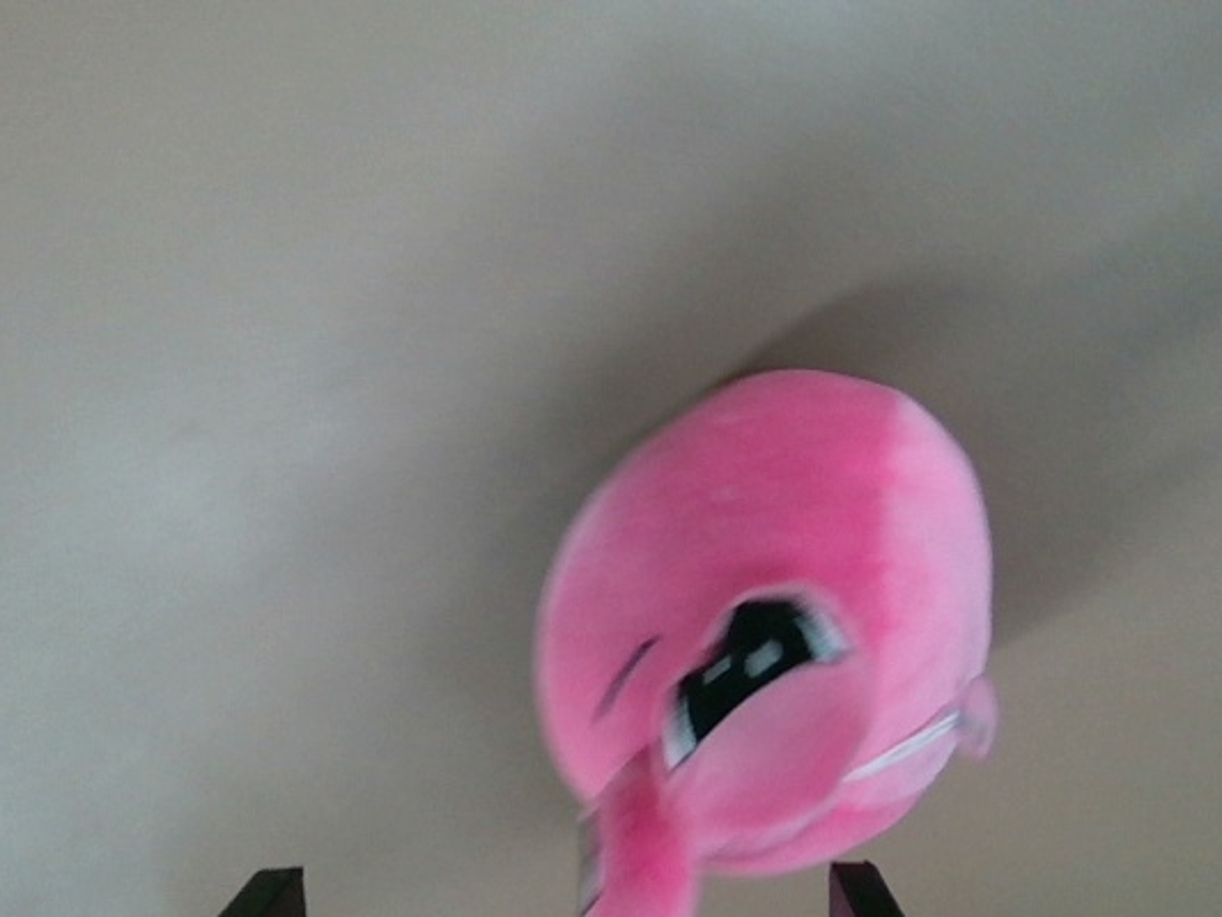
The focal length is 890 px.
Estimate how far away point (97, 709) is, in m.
0.487
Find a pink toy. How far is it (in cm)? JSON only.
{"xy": [763, 644], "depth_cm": 22.2}
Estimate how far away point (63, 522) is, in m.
0.427
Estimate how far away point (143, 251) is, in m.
0.353
